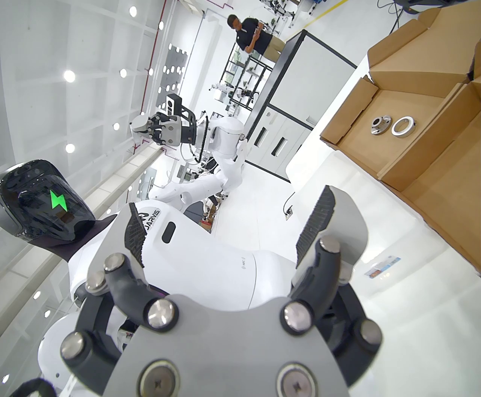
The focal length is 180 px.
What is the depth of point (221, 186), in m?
0.684
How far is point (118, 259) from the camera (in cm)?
7.7
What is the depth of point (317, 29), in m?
3.156
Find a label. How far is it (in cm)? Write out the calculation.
Location: (381, 266)
Edge pixels: (367, 275), (395, 256)
Apparent size = sqrt((395 - 367)^2 + (275 - 256)^2) = 34 px
True size ≈ 6.7 cm
Depth = focal length * true size / apparent size = 180 * 6.7 / 34 = 35.5 cm
